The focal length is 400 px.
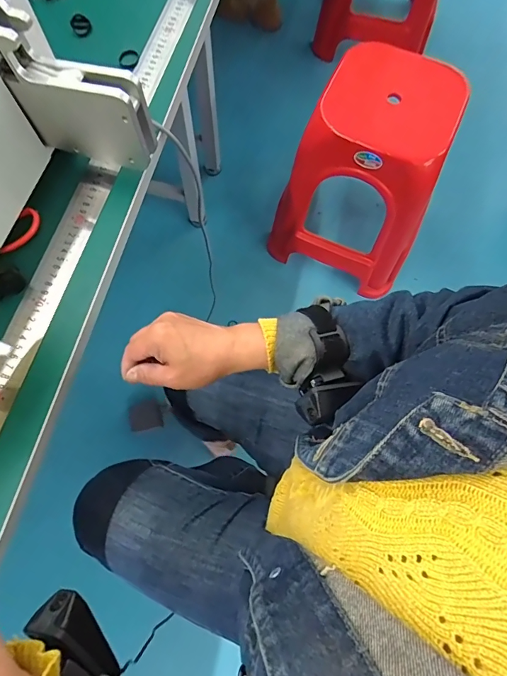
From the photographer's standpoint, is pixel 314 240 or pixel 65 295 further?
pixel 314 240

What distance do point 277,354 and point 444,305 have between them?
14.6 cm

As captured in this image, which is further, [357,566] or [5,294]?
[5,294]

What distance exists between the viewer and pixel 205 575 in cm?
45.1

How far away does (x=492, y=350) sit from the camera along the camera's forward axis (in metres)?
0.221

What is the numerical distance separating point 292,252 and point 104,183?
79.5cm

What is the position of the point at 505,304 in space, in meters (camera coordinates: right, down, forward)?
(0.154, -0.021, 0.244)

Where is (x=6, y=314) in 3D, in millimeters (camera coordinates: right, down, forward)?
(-249, -24, 403)

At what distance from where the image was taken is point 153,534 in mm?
469

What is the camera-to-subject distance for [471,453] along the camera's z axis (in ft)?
0.589

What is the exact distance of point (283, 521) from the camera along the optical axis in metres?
0.329

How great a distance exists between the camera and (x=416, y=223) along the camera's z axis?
1034 mm

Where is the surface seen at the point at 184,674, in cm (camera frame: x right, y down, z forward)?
(-11.1, 54.0, 64.2)

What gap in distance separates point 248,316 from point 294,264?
28.9 centimetres

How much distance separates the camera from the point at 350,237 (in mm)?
1428

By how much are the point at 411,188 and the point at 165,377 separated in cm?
78.3

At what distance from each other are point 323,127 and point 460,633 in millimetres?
893

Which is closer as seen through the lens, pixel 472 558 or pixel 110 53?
pixel 472 558

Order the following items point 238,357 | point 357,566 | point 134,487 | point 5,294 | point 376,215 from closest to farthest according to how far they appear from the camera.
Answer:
point 357,566, point 238,357, point 5,294, point 134,487, point 376,215

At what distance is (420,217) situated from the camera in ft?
3.310

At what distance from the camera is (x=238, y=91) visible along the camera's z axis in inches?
55.49

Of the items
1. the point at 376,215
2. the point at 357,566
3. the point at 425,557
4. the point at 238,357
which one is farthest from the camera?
the point at 376,215

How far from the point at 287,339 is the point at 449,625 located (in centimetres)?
23.1
